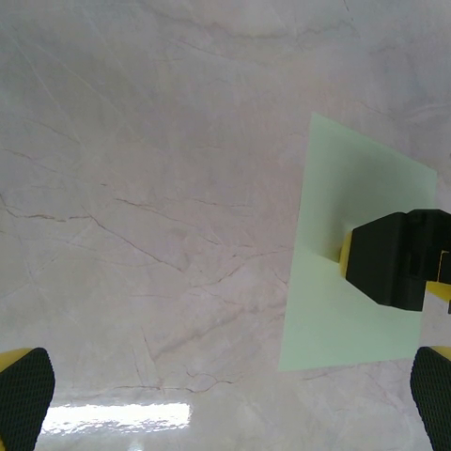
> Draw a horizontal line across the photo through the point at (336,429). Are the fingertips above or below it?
Above.
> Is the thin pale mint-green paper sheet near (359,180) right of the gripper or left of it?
Right.
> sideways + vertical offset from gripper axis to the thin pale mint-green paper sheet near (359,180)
Right 0.109 meters; down 0.027 meters.
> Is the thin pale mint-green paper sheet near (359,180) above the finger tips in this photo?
Yes.
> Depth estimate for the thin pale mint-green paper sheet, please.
Roughly 0.305 meters.
